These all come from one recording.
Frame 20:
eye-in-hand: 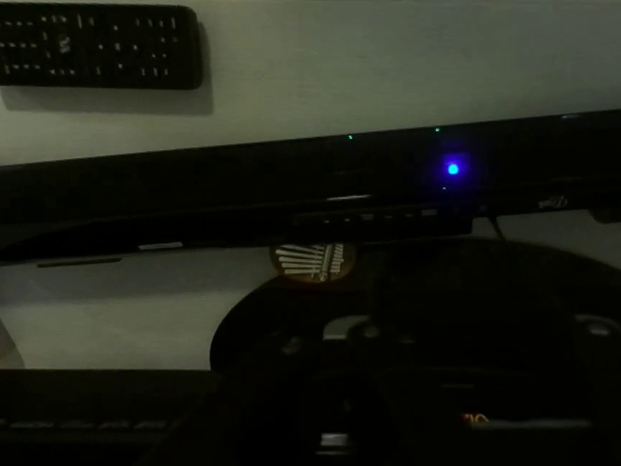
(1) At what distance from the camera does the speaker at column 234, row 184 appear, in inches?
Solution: 14 in
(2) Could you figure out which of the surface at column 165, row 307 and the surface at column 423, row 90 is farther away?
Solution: the surface at column 165, row 307
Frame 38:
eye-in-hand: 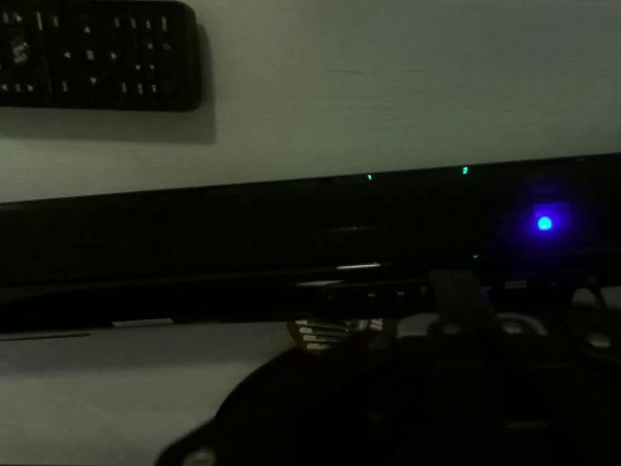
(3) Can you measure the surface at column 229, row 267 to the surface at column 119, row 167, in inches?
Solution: 5 in
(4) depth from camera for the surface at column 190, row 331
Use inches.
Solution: 14 in
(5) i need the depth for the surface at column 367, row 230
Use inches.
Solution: 10 in
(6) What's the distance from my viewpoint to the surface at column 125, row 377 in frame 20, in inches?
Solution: 17 in
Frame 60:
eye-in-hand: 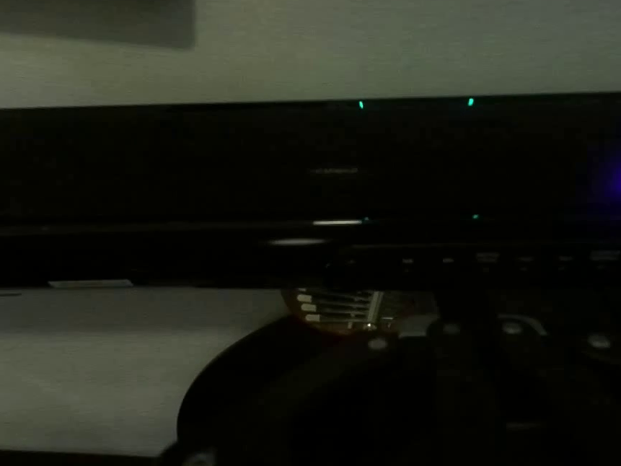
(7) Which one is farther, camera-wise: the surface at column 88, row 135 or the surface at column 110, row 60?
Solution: the surface at column 110, row 60
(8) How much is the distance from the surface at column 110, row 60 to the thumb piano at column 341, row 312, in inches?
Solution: 6 in
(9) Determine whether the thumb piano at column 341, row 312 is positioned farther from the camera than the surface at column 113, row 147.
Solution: yes
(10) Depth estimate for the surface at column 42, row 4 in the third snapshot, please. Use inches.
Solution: 9 in
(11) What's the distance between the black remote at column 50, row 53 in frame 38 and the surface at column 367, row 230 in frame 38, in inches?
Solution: 7 in
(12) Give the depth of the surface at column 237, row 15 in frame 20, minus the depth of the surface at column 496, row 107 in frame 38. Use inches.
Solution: 4 in
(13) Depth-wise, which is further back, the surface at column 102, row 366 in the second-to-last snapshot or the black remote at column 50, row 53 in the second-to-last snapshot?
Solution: the surface at column 102, row 366 in the second-to-last snapshot
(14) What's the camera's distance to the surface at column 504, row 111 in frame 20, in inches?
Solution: 15 in
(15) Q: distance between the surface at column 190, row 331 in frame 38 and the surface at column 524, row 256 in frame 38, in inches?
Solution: 9 in
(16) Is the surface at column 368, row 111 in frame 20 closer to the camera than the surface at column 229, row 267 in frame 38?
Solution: no
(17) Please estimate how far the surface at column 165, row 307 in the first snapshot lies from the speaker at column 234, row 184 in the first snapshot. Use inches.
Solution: 7 in
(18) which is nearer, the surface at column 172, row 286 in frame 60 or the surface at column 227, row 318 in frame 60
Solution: the surface at column 172, row 286 in frame 60
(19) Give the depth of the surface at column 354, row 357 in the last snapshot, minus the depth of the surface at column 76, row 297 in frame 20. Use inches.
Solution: -14 in
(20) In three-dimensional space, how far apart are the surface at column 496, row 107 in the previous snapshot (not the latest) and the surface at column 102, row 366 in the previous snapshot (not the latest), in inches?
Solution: 12 in
